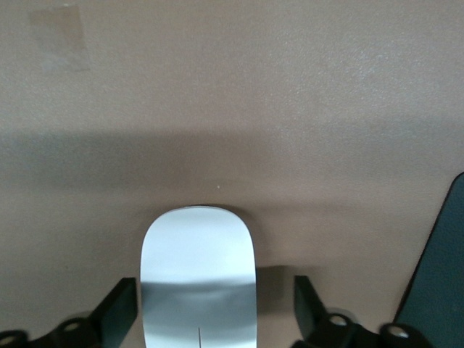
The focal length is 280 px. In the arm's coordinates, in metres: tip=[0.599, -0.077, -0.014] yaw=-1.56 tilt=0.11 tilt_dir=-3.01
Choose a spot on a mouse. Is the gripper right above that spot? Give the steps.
Mouse: pixel (198, 279)
Spot straight below the gripper: (216, 283)
Error right in the picture ≈ -0.007 m
Error up in the picture ≈ 0.016 m
Picture right, in the arm's axes = (cos(yaw), sin(yaw)) = (cos(-1.56), sin(-1.56)) = (0.011, -1.000)
Picture up, in the arm's axes = (-sin(yaw), cos(yaw)) = (1.000, 0.011)
Move = error right × picture right + error up × picture up = -0.007 × (0.011, -1.000) + 0.016 × (1.000, 0.011) = (0.016, 0.007) m
Goal = tip + move = (0.599, -0.077) + (0.016, 0.007) = (0.615, -0.070) m
Distance to move = √(0.016² + 0.007²) = 0.017 m
Lined up (within 0.02 m)? 0.017 < 0.02, so yes
